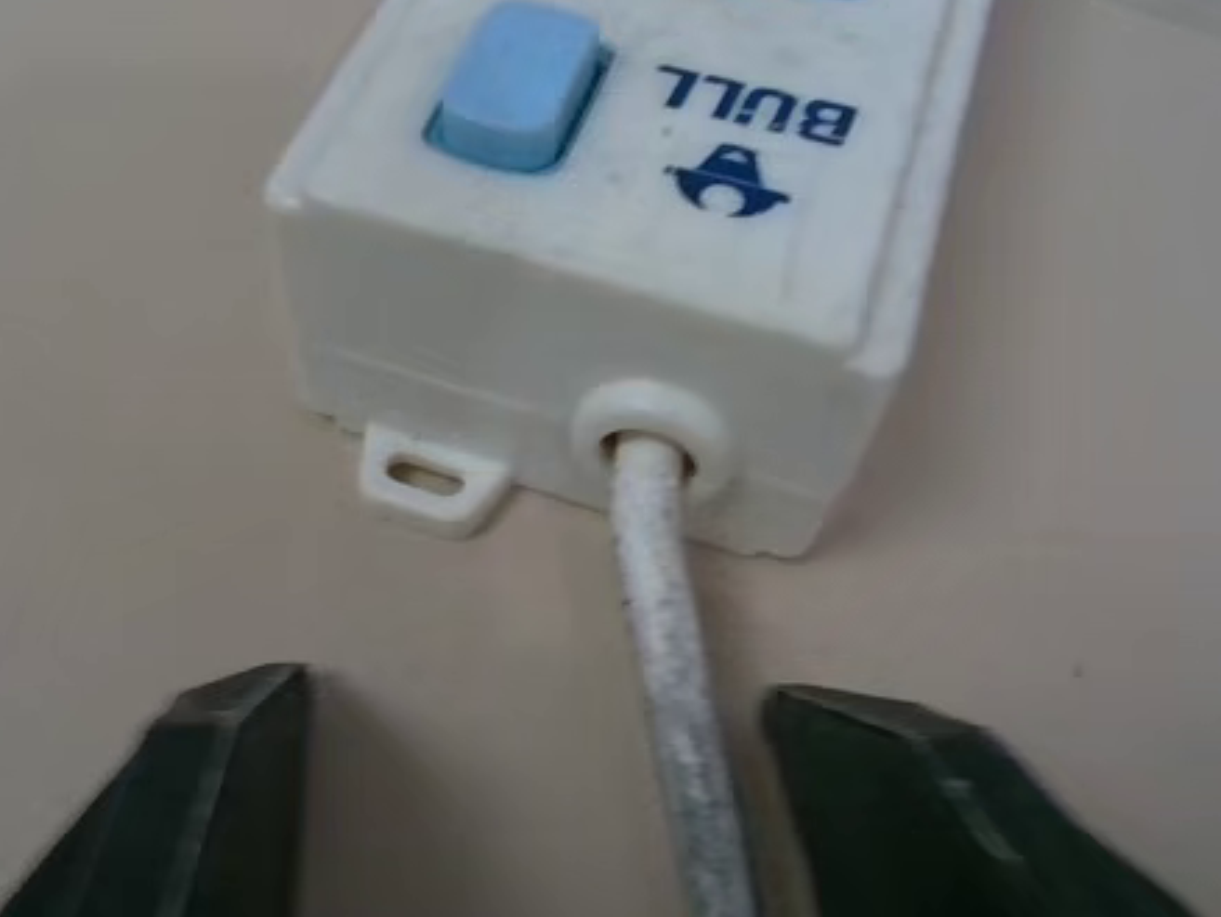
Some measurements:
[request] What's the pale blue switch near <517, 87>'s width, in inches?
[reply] A gripper closing on the pale blue switch near <517, 87> needs an opening of about 0.5in.
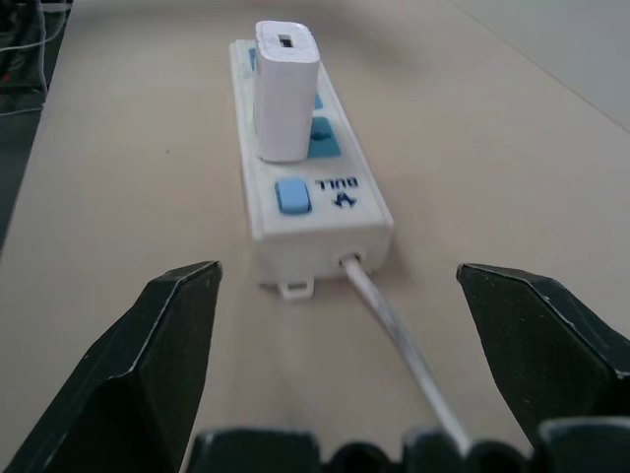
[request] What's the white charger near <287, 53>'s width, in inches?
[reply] A gripper closing on the white charger near <287, 53> needs an opening of about 1.0in.
